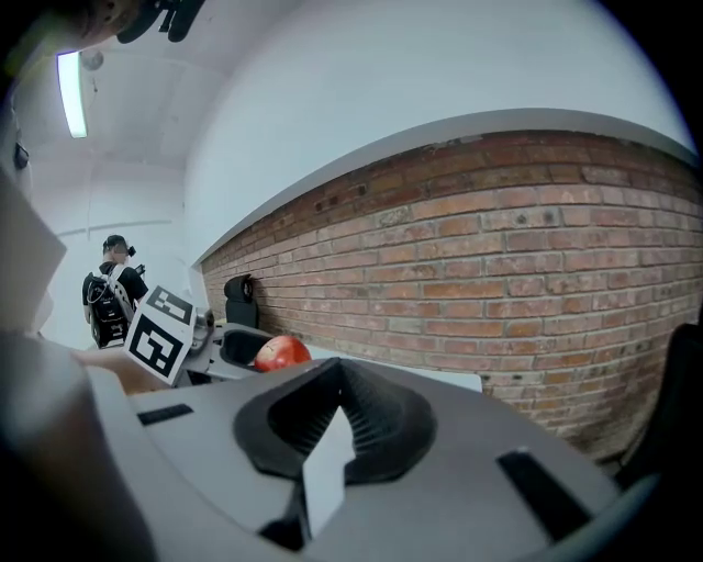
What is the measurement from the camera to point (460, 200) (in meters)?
0.366

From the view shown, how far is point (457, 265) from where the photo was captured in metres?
0.402

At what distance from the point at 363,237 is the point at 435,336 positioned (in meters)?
0.388

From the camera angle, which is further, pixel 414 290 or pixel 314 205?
pixel 314 205

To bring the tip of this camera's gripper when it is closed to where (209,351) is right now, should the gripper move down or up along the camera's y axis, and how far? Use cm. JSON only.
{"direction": "down", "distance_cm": 2.9}

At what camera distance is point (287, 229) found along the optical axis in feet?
2.358

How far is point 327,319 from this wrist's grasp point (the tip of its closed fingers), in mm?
591

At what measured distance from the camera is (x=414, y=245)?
1.492ft

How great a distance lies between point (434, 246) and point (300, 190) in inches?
19.04

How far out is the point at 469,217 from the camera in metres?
0.364

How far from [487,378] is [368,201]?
0.675m

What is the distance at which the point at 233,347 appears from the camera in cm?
20.4

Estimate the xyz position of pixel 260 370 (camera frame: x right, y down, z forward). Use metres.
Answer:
(-0.107, 0.109, 0.170)

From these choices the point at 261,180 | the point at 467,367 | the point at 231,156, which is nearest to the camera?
the point at 467,367

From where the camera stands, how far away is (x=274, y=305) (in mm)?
880

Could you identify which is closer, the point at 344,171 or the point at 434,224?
the point at 434,224

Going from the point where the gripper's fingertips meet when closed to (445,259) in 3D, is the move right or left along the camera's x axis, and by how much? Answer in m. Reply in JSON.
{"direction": "right", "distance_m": 0.265}

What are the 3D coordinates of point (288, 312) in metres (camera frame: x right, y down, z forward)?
(-0.322, 0.168, 0.816)

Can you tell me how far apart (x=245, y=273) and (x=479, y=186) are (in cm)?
126.6

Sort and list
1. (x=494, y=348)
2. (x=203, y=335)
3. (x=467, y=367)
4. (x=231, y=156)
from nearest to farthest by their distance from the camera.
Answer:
(x=203, y=335) → (x=494, y=348) → (x=467, y=367) → (x=231, y=156)

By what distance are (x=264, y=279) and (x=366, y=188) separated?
738mm

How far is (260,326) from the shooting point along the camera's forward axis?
101.6cm

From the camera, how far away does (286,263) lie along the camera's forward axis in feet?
2.497

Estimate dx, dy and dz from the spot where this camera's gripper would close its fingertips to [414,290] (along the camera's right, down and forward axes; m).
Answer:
(0.197, -0.021, 0.369)

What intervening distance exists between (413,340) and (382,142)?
22.39 inches

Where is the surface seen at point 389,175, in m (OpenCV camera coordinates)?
(0.117, -0.317, 0.448)

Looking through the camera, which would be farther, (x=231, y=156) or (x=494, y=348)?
(x=231, y=156)
